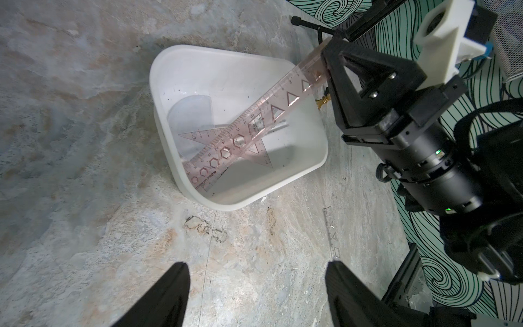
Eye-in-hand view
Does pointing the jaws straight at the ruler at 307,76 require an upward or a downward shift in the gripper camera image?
up
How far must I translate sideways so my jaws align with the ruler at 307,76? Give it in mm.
right 54 mm
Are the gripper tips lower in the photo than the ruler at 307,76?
yes
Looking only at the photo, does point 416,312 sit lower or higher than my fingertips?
lower
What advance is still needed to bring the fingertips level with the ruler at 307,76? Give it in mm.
about 156 mm
